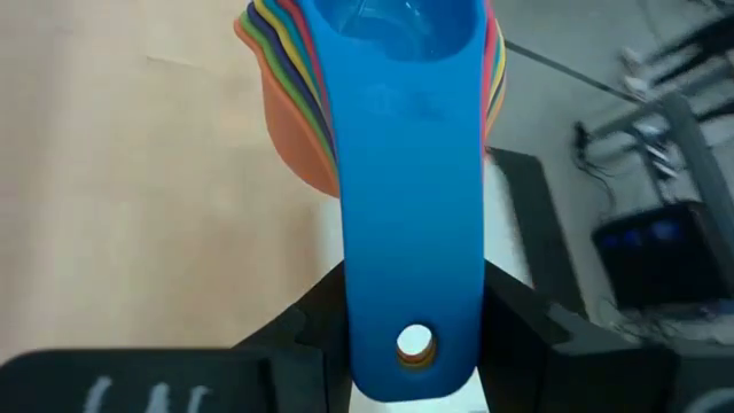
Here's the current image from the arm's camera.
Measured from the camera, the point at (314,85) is 8.5 cm away.
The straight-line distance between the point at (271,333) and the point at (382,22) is 7.1 cm.
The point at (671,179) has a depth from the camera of 229.5 cm.
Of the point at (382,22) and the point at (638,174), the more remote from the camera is the point at (638,174).
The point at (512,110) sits 210.6 cm from the camera.
